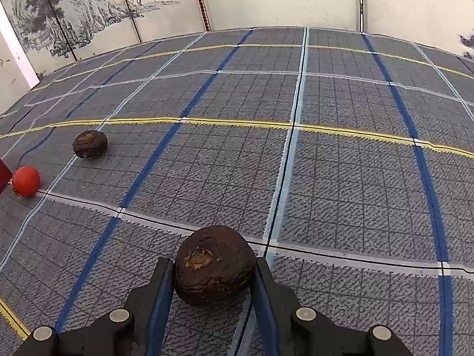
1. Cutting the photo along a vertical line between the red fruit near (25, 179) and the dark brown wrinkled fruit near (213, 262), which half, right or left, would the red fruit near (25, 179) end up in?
Left.
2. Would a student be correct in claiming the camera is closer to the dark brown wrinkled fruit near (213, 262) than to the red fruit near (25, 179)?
Yes.
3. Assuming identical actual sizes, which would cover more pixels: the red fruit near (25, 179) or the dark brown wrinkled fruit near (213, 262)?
The dark brown wrinkled fruit.
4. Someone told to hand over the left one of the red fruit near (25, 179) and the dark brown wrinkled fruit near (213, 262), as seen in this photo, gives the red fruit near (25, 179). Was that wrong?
No.
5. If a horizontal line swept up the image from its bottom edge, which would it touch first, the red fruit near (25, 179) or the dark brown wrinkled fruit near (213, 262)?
The dark brown wrinkled fruit.
